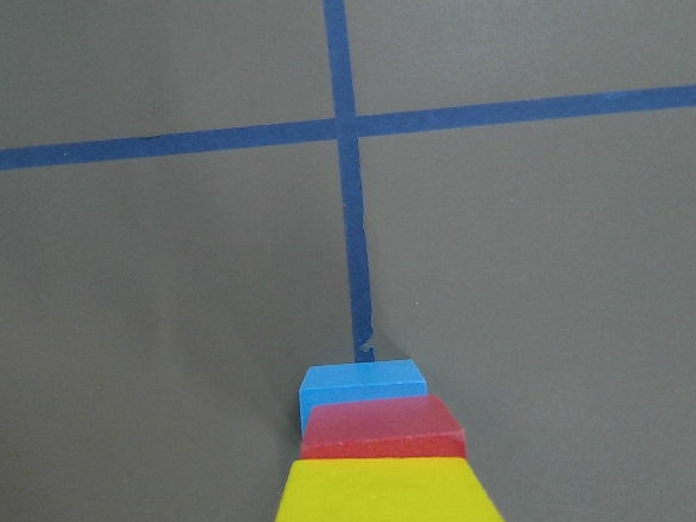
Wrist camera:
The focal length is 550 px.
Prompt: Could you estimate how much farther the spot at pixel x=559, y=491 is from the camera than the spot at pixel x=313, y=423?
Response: ~79 millimetres

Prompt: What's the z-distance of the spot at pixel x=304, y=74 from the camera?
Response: ~262 millimetres

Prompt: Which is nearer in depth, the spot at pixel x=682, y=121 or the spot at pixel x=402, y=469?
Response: the spot at pixel x=402, y=469

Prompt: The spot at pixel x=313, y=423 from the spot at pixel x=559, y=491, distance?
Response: ~148 millimetres

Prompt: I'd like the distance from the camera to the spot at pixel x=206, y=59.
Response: ~263 millimetres

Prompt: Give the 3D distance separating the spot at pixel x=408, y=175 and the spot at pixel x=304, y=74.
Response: ~69 millimetres

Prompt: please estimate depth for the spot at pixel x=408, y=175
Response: ~261 millimetres

